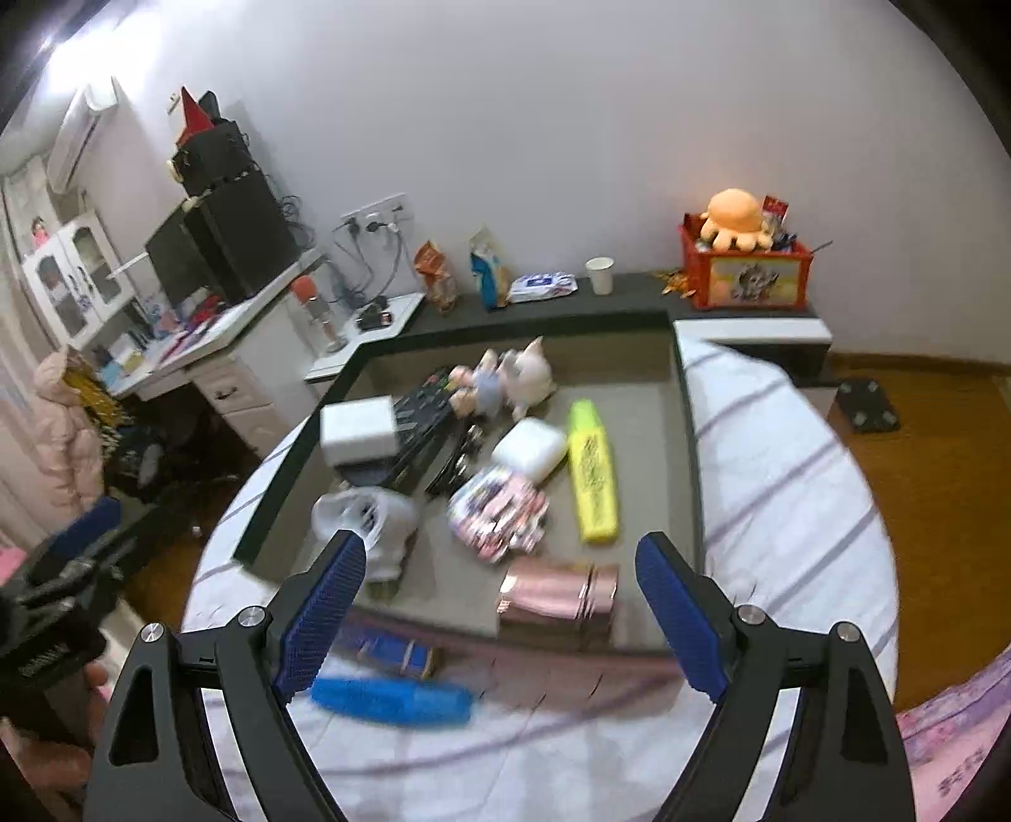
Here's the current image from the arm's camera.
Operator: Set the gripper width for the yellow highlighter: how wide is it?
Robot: 2.6 centimeters
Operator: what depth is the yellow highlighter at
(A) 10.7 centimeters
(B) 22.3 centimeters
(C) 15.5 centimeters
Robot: (B)
